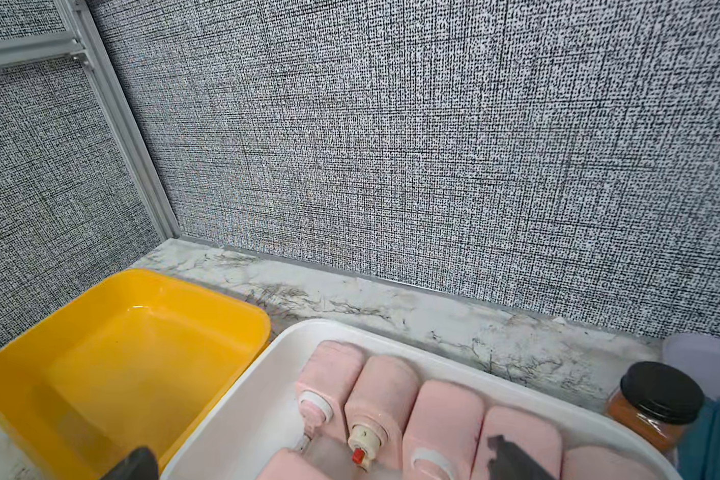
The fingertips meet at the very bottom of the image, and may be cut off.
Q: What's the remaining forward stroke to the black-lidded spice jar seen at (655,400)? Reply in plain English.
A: 122 millimetres more.
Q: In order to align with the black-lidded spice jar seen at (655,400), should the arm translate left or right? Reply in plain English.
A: My answer: right.
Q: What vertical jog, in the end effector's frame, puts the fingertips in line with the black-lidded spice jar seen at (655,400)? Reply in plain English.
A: Move 98 millimetres down.
